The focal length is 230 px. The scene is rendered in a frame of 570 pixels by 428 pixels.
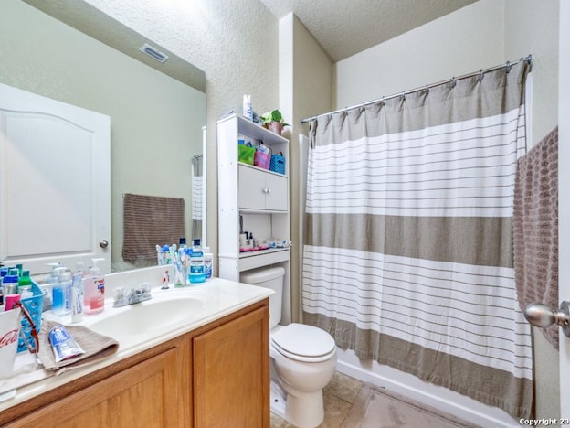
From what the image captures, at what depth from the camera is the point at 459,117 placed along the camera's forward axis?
4.61 feet

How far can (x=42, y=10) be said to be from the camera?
858 millimetres

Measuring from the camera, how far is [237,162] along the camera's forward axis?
1.36m

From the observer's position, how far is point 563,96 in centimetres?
47

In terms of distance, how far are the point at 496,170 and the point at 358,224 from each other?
2.71 feet

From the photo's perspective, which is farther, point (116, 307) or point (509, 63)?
point (509, 63)

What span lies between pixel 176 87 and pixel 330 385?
2108 millimetres

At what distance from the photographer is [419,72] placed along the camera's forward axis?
6.27ft

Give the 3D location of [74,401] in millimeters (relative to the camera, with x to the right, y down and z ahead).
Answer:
(-464, 414, 521)

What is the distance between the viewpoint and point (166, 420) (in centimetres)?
68

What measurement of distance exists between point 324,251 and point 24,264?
1.60 meters

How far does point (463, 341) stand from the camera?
134 cm

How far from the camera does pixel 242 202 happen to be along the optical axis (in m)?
1.40

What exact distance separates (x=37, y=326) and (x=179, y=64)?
1.26 metres

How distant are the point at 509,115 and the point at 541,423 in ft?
4.95

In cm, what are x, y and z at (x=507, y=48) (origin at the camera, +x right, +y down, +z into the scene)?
(146, -109, 154)

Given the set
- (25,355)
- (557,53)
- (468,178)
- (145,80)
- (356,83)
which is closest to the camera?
(25,355)

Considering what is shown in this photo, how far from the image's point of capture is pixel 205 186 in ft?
4.57

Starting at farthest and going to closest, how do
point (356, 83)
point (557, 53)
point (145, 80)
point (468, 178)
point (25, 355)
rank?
point (356, 83)
point (468, 178)
point (145, 80)
point (557, 53)
point (25, 355)

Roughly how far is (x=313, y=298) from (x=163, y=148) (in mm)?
1495

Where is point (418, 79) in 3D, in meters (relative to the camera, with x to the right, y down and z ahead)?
(1.09, -1.10, 1.91)

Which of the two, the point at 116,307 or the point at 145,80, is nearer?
the point at 116,307
